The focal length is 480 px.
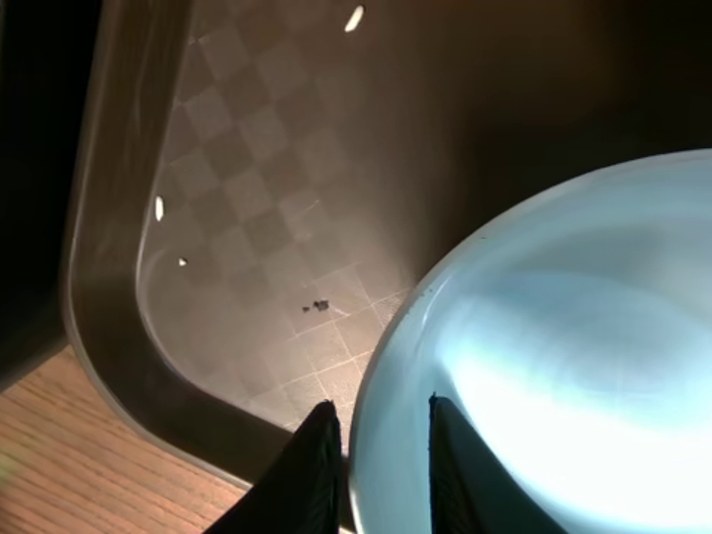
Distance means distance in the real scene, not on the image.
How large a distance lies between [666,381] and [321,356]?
89mm

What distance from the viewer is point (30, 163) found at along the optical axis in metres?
0.121

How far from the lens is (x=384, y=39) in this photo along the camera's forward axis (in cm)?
12.1

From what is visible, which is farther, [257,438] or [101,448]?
[101,448]

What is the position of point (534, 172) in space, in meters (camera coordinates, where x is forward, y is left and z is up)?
(0.119, -0.045, 0.024)

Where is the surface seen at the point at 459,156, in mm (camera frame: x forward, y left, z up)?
(122, -27, 28)

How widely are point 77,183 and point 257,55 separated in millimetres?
60

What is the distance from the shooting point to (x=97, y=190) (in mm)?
135

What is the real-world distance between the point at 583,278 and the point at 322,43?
0.286 ft

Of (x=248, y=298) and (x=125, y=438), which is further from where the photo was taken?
(x=125, y=438)

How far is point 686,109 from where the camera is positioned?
0.108 m

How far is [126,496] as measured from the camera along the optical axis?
176 millimetres

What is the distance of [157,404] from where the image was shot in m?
0.151

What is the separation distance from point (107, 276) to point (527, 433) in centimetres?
12.6

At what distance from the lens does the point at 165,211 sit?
0.146 metres

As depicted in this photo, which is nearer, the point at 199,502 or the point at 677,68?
the point at 677,68

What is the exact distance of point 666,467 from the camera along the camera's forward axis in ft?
0.374

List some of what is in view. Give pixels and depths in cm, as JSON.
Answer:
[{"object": "pale-blue bowl", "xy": [616, 341], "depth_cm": 11.0}, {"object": "brown serving tray", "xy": [245, 177], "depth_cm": 13.7}]
